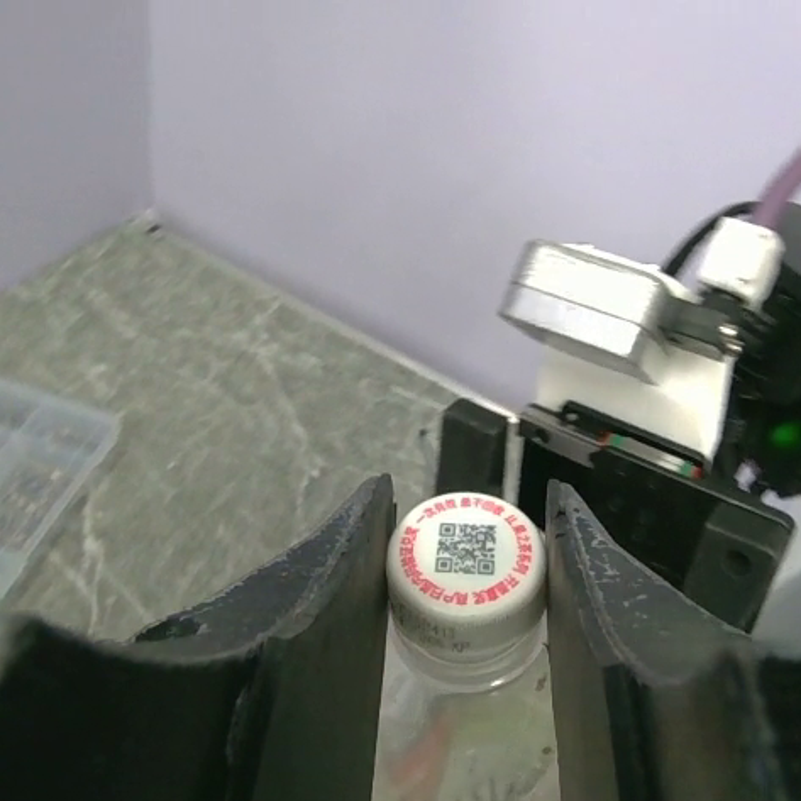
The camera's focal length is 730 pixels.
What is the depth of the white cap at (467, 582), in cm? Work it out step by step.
Physical size ≈ 2.9 cm
Opposite edges: (467, 493), (467, 664)
Size in pixels = 664 − 493 = 171 px
Depth = focal length × physical size / size in pixels = 730 × 2.9 / 171 = 12.4 cm
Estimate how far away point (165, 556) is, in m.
0.632
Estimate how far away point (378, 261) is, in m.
0.869
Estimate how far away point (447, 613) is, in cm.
11.9
